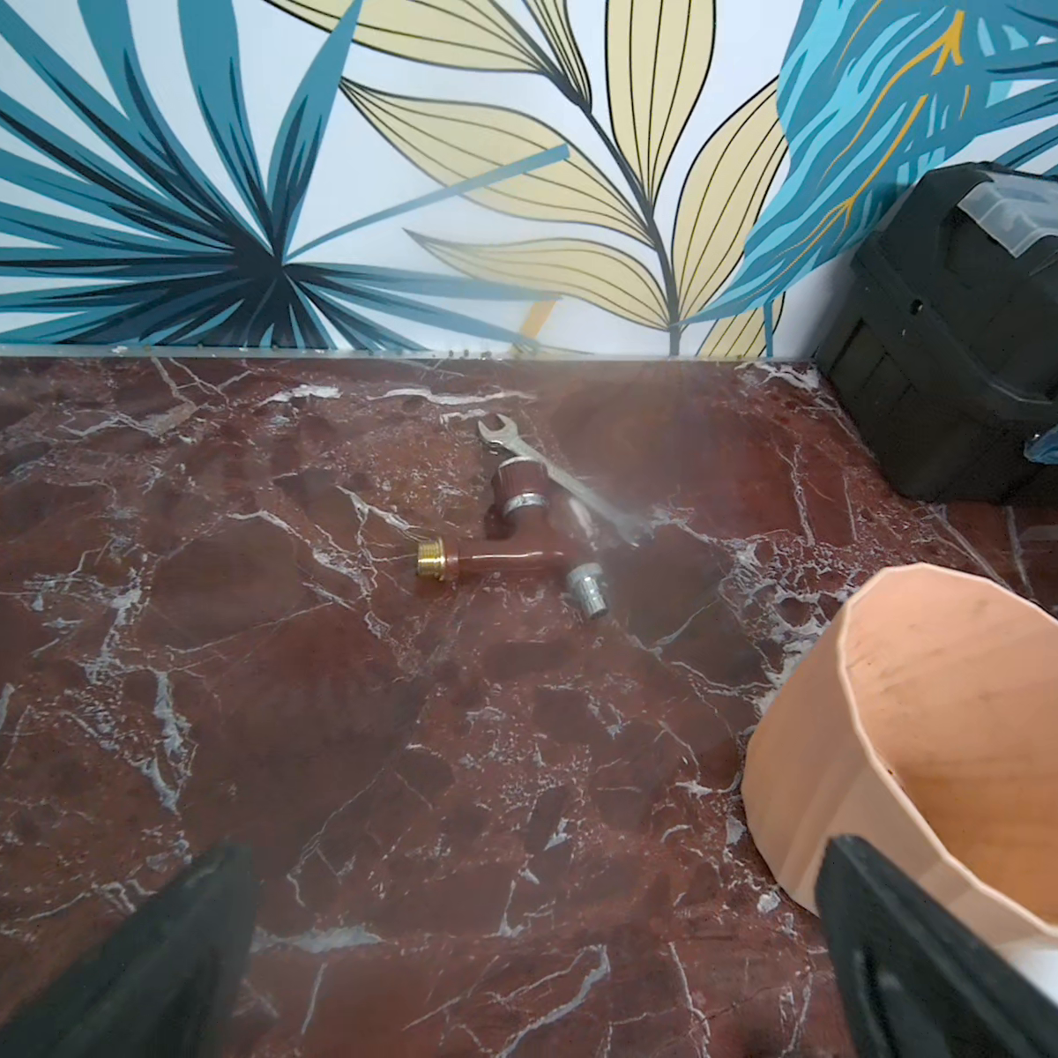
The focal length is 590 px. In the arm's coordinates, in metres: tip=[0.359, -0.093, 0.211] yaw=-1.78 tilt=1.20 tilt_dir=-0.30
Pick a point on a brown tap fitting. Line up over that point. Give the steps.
Brown tap fitting: pixel (538, 548)
Spot straight below the gripper: (430, 997)
Offset right in the picture ≈ 0.041 m
Offset up in the picture ≈ 0.205 m
Picture right, in the arm's axes = (cos(yaw), sin(yaw)) = (cos(-1.78), sin(-1.78)) = (-0.208, -0.978)
Picture up, in the arm's axes = (-sin(yaw), cos(yaw)) = (0.978, -0.208)
Move = offset right × picture right + offset up × picture up = 0.041 × (-0.208, -0.978) + 0.205 × (0.978, -0.208) = (0.192, -0.083) m
Target = tip + move = (0.359, -0.093) + (0.192, -0.083) = (0.551, -0.176) m
Length of the move = √(0.192² + (-0.083)²) = 0.209 m
Lined up before the move (within 0.02 m)? 0.209 ≥ 0.02, so no
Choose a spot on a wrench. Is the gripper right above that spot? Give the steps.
Wrench: pixel (502, 438)
Spot straight below the gripper: (430, 997)
Offset right in the picture ≈ 0.018 m
Offset up in the picture ≈ 0.306 m
Picture right, in the arm's axes = (cos(yaw), sin(yaw)) = (cos(-1.78), sin(-1.78)) = (-0.208, -0.978)
Picture up, in the arm's axes = (-sin(yaw), cos(yaw)) = (0.978, -0.208)
Move = offset right × picture right + offset up × picture up = 0.018 × (-0.208, -0.978) + 0.306 × (0.978, -0.208) = (0.296, -0.081) m
Target = tip + move = (0.359, -0.093) + (0.296, -0.081) = (0.655, -0.174) m
Length of the move = √(0.296² + (-0.081)²) = 0.307 m
Lined up (within 0.02 m)? 0.307 ≥ 0.02, so no
